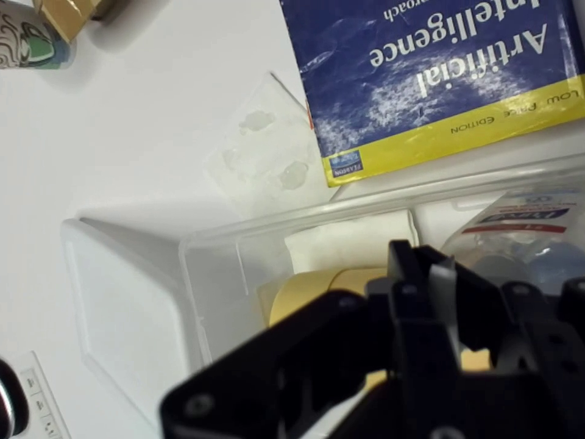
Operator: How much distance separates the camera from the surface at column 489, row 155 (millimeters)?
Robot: 309 millimeters
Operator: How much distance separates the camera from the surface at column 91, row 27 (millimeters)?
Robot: 517 millimeters
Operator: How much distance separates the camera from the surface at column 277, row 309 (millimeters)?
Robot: 347 millimeters
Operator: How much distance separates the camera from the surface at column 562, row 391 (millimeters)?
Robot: 76 millimeters
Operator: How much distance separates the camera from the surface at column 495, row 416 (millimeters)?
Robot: 81 millimeters
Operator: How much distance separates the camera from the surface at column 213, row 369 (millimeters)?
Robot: 97 millimeters
